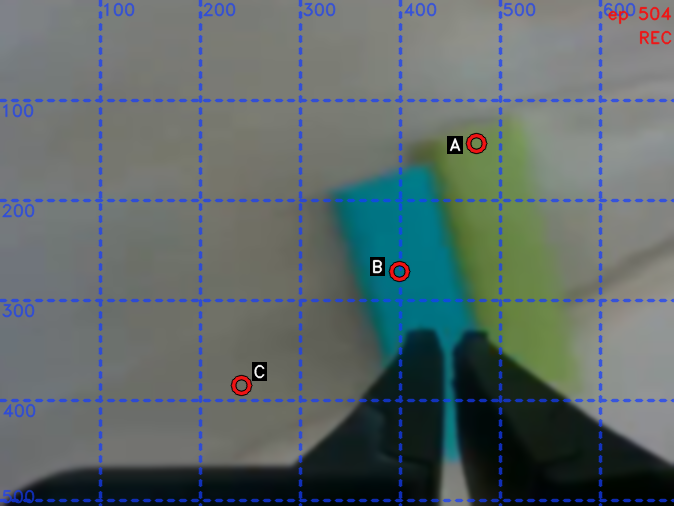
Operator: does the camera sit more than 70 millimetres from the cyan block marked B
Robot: yep
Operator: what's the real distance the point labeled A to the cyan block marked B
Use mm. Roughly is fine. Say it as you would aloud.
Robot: thirty-nine millimetres
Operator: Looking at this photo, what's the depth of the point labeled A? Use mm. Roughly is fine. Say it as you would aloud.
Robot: one hundred thirty-nine millimetres
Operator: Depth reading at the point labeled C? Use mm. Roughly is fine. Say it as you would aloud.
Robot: one hundred forty-seven millimetres
